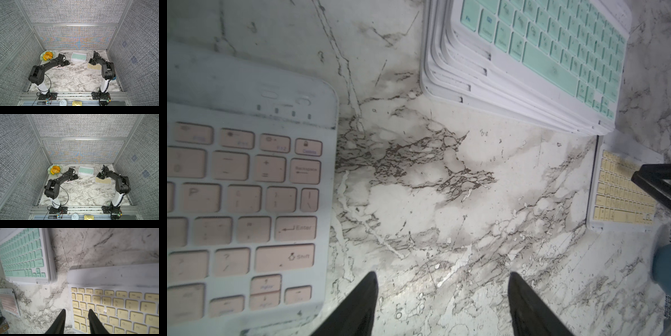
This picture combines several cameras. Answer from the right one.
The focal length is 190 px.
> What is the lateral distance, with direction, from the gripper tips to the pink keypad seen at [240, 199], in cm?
left: 11.1 cm
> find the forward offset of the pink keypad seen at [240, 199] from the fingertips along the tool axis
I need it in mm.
26 mm
